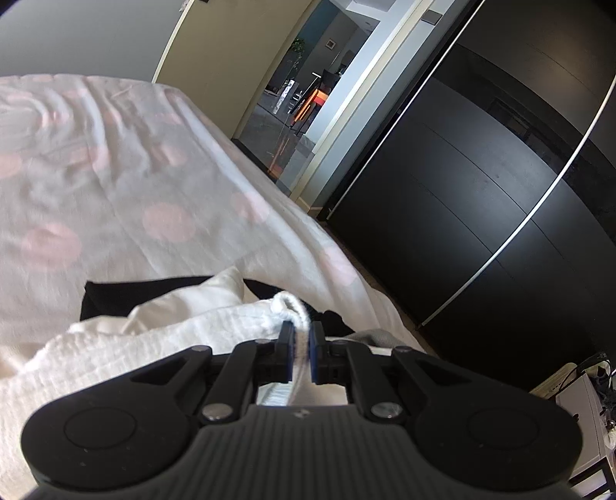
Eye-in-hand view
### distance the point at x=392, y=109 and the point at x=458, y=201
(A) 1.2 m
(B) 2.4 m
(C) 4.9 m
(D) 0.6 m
D

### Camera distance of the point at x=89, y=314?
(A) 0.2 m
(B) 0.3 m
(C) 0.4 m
A

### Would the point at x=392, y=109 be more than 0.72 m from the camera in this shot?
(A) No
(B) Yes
B

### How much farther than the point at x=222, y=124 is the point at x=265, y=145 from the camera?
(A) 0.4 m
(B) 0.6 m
B

